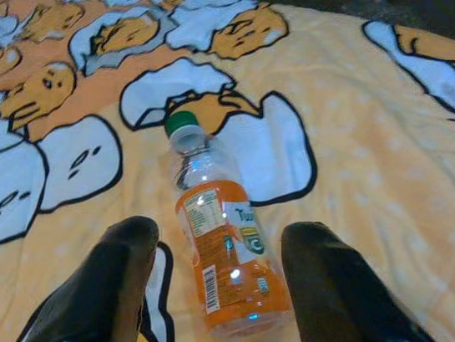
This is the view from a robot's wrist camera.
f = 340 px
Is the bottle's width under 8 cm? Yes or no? Yes.
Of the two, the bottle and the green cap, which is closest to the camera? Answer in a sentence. The closer one is the bottle.
